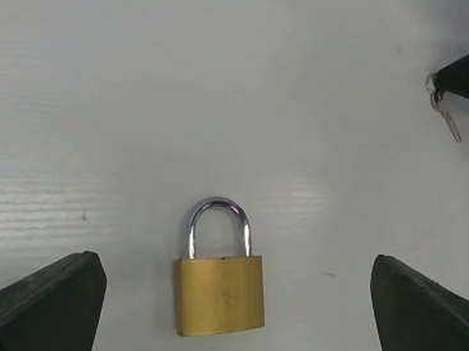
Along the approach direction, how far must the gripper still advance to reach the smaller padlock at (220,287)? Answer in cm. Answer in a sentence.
The gripper's remaining advance to be level with the smaller padlock at (220,287) is 5.2 cm.
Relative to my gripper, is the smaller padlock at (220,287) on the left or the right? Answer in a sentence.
With the gripper as reference, the smaller padlock at (220,287) sits to the left.
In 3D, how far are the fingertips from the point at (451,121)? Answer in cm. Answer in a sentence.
From the fingertips, the distance to the point at (451,121) comes to 28.7 cm.
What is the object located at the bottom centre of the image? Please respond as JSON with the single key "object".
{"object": "padlock"}
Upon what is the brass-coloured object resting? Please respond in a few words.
A light grey, flat surface
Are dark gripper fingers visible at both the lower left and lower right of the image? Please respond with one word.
Yes
